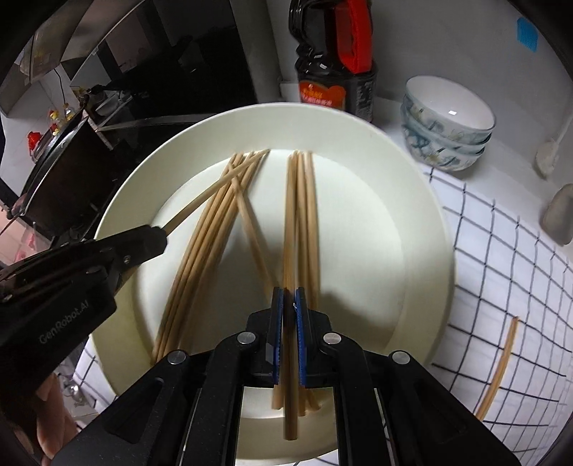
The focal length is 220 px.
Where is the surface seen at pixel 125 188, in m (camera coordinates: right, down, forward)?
(-0.168, -0.058, 0.178)

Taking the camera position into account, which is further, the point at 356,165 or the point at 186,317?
the point at 356,165

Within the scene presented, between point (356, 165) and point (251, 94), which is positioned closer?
point (356, 165)

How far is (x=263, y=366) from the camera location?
6.8 cm

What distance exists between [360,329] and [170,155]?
24.7cm

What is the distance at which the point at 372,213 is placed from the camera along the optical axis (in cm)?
18.4

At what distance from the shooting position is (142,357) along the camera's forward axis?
0.473ft

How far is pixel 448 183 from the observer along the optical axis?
0.20 metres

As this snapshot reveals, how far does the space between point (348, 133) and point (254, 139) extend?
10.6 centimetres

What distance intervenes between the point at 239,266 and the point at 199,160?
13.9 centimetres

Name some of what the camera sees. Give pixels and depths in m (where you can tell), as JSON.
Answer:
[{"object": "plate", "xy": [441, 229], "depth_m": 0.112}, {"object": "checked cloth", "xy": [501, 287]}]

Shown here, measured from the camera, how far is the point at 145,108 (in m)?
0.39

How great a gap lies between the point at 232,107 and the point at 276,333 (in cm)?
36.2

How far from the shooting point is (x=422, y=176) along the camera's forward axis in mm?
127

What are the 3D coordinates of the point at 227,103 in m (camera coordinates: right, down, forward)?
(-0.101, -0.237, 0.306)

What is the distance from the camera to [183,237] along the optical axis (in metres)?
0.20

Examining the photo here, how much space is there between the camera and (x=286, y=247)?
0.572 ft

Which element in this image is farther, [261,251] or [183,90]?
[183,90]
